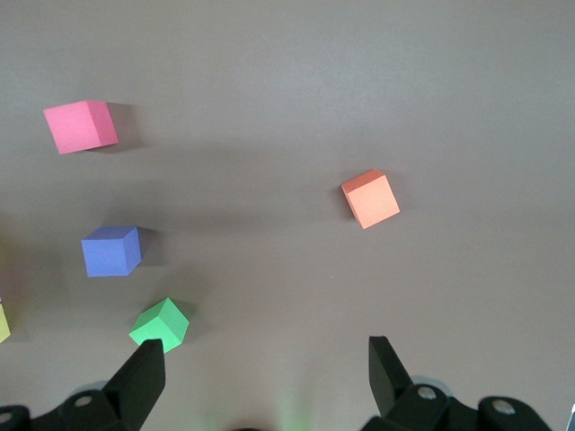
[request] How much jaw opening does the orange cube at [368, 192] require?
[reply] Roughly 6 cm
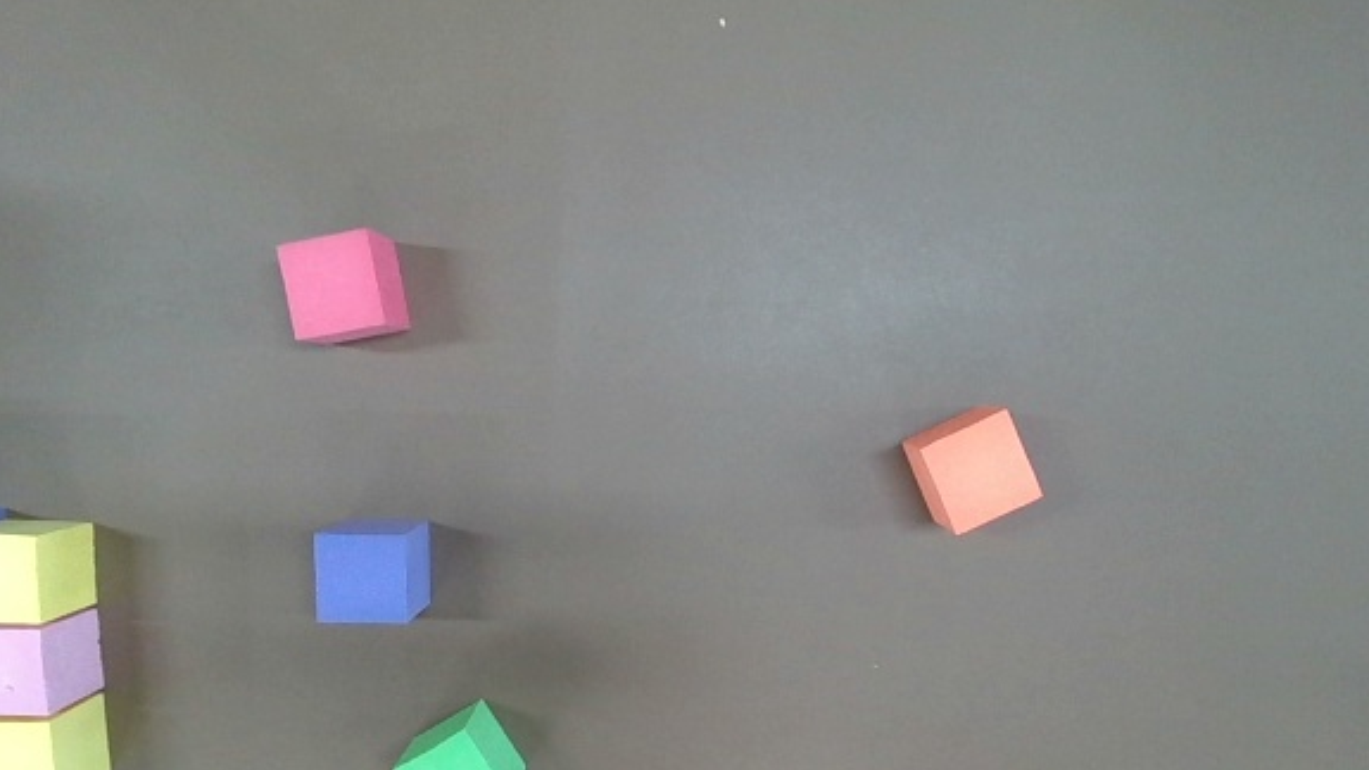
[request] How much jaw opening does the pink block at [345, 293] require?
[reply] Roughly 7 cm
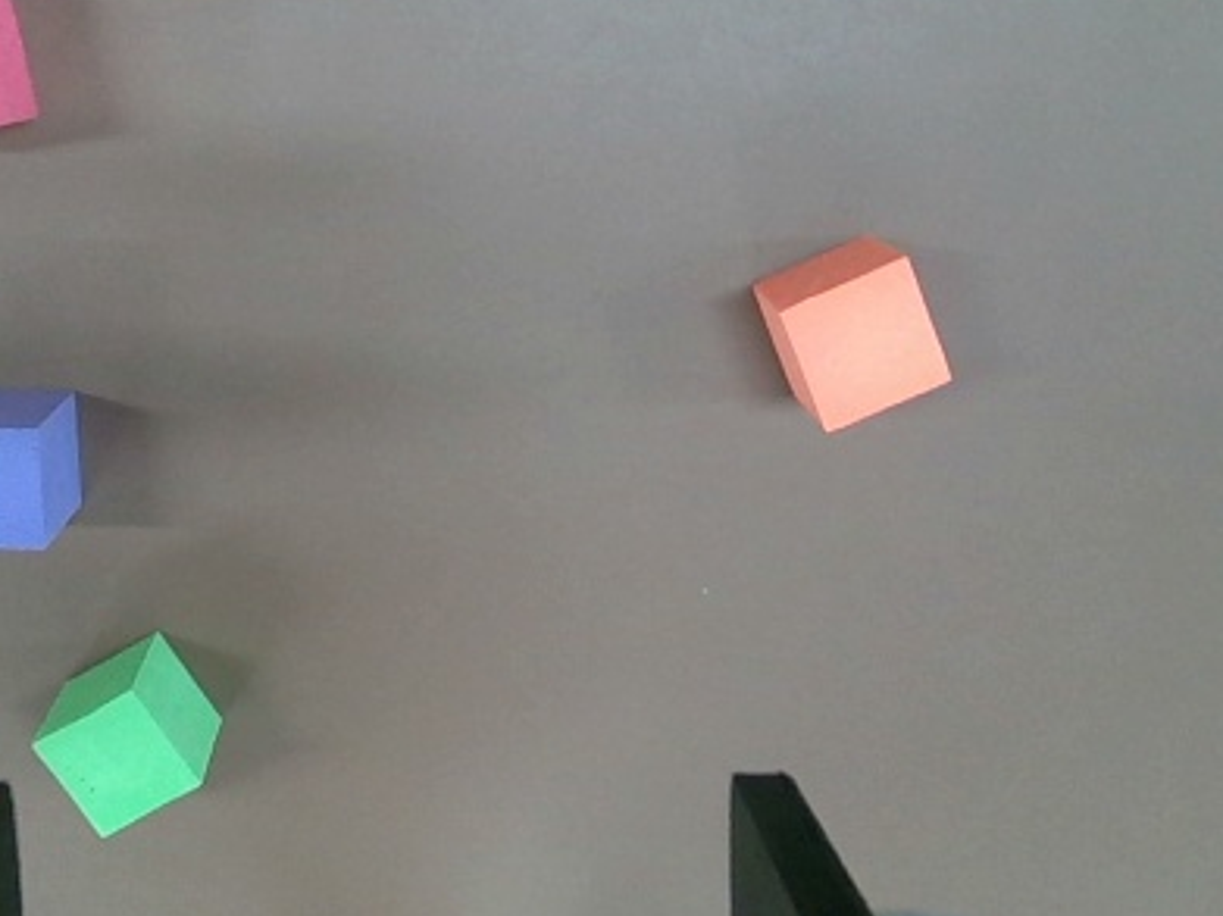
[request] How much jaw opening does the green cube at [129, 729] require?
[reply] Roughly 8 cm
